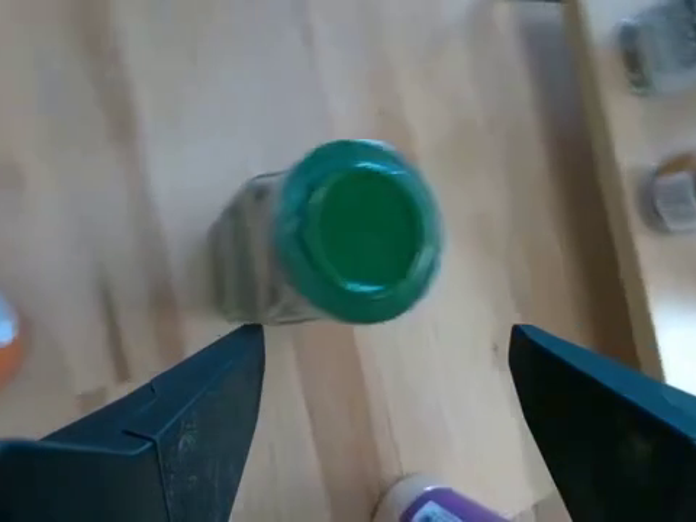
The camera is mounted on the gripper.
Does the photo show a green-lidded jar? Answer yes or no.
Yes.

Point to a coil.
I don't see the coil anywhere in the frame.

How far from the camera would you say pixel (x=477, y=47) is? Reply in plain English.
I'd estimate 27.5 cm.

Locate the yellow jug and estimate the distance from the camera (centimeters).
I don't see the yellow jug anywhere in the frame.

